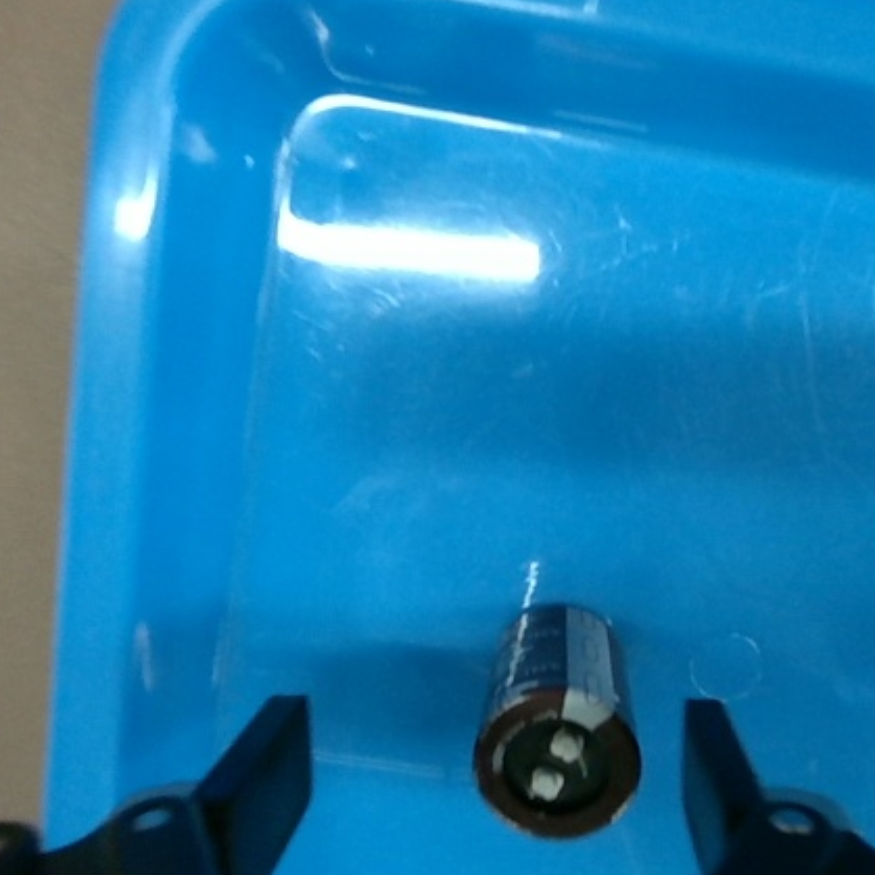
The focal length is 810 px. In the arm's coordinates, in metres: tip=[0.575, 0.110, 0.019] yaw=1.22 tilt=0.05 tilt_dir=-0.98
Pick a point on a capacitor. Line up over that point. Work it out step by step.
Capacitor: pixel (558, 723)
Going straight down, the gripper lands at: (494, 759)
Error right in the image ≈ 0.014 m
Error up in the image ≈ 0.018 m
Image right, in the arm's axes = (cos(yaw), sin(yaw)) = (cos(1.22), sin(1.22)) = (0.344, 0.939)
Image up, in the arm's axes = (-sin(yaw), cos(yaw)) = (-0.939, 0.344)
Move = error right × image right + error up × image up = 0.014 × (0.344, 0.939) + 0.018 × (-0.939, 0.344) = (-0.012, 0.019) m
New position = tip + move = (0.575, 0.110) + (-0.012, 0.019) = (0.563, 0.129) m
Length of the move = √((-0.012)² + 0.019²) = 0.022 m
Lined up before moving (within 0.02 m)? 0.022 ≥ 0.02, so no
